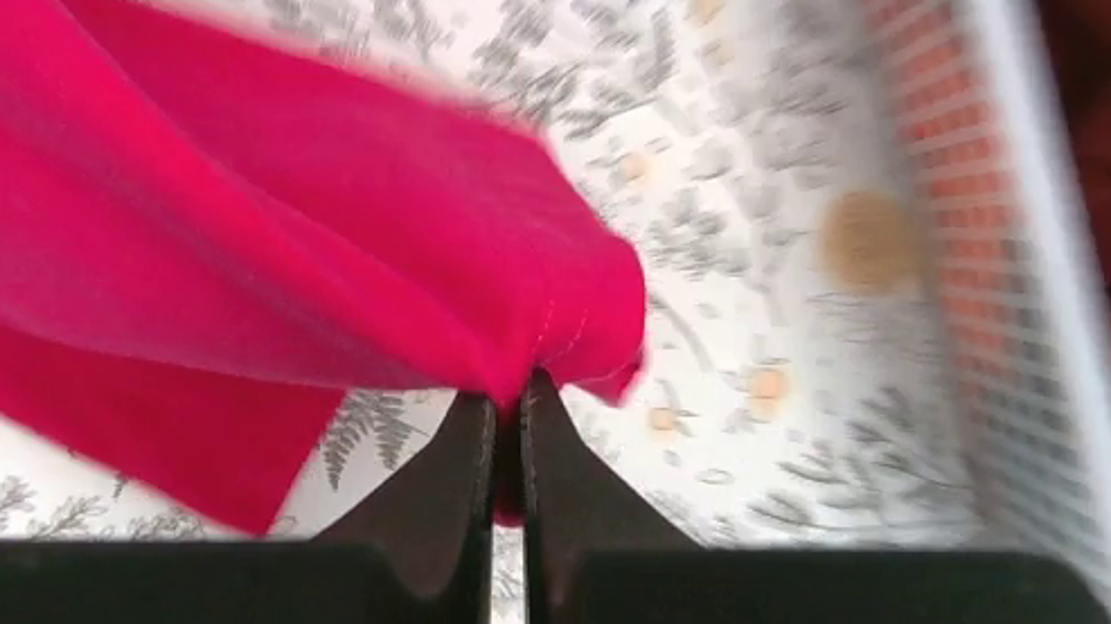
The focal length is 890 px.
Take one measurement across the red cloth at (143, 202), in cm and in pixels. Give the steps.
True size ≈ 13.6 cm
Endpoints: (27, 424), (231, 35)
Apparent size = √((231 - 27)² + (424 - 35)²) = 439 px
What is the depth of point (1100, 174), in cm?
24.0
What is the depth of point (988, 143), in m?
0.26
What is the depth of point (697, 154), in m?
0.32
